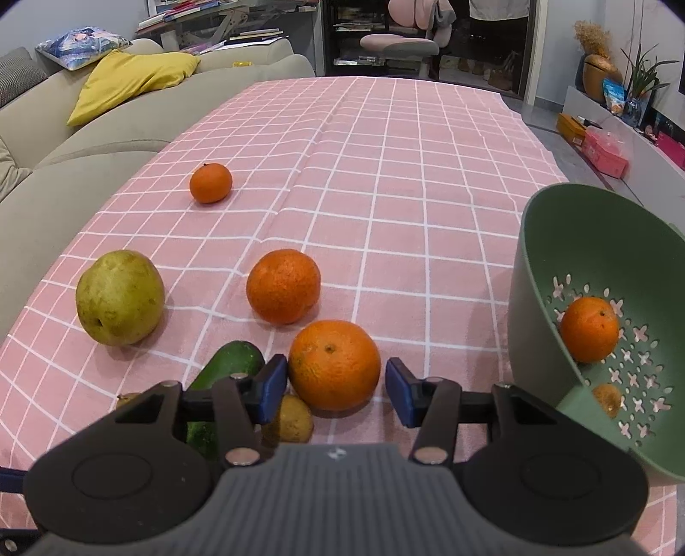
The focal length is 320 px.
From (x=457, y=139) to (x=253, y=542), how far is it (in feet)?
1.508

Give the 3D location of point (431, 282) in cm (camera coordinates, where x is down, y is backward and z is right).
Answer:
(-0.5, -21.7, 6.4)

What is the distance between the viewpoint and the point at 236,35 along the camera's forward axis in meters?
1.034

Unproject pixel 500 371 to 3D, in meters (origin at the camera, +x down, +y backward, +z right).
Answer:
(0.048, -0.169, 0.096)

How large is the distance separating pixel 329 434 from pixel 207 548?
0.420ft

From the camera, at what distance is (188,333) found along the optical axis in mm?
195

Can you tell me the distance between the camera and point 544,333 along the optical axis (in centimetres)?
9.8

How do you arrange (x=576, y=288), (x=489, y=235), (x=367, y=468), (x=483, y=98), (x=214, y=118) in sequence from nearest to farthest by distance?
(x=367, y=468) < (x=576, y=288) < (x=489, y=235) < (x=214, y=118) < (x=483, y=98)

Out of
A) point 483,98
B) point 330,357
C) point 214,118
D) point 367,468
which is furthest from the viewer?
point 483,98

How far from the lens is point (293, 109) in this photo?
48.9cm

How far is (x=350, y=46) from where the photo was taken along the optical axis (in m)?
2.000

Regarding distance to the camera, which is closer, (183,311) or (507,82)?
(183,311)

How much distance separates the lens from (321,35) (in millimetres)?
1864

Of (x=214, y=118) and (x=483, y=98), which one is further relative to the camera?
(x=483, y=98)

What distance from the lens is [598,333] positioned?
14.3cm

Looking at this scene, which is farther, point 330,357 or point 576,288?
point 576,288

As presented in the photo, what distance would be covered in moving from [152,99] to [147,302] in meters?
0.850

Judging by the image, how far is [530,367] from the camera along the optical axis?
112mm

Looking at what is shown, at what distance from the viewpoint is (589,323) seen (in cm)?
14.8

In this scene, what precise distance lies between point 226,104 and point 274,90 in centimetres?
11.4

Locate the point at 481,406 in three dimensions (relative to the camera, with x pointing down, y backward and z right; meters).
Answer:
(0.034, -0.083, 0.042)

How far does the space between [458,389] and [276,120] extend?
19.34 inches

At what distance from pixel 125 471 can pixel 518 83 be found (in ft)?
10.517
